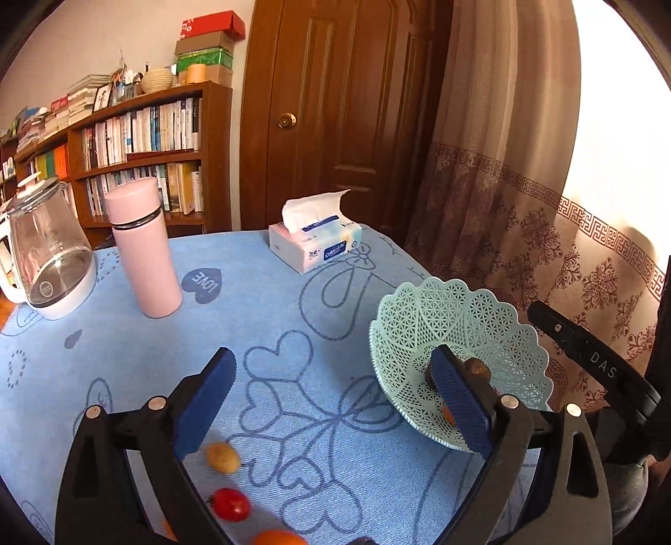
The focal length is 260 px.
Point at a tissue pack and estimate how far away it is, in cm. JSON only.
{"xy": [315, 233], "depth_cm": 37.7}
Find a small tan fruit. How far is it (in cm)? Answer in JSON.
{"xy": [222, 457], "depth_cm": 14.5}
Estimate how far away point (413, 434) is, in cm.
19.7
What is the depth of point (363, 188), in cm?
110.3
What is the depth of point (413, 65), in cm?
78.5
